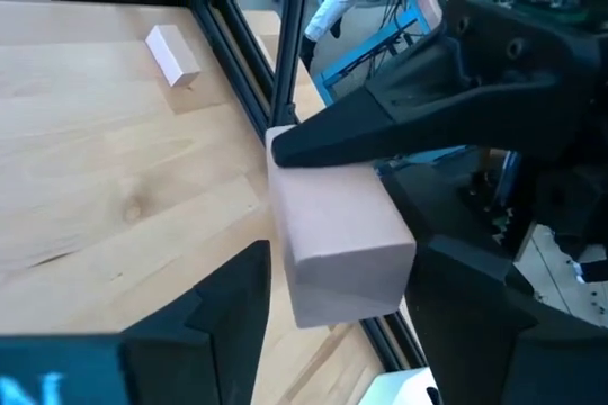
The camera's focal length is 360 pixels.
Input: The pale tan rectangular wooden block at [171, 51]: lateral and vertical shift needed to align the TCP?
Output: Translate 0.160 meters left and 0.070 meters up.
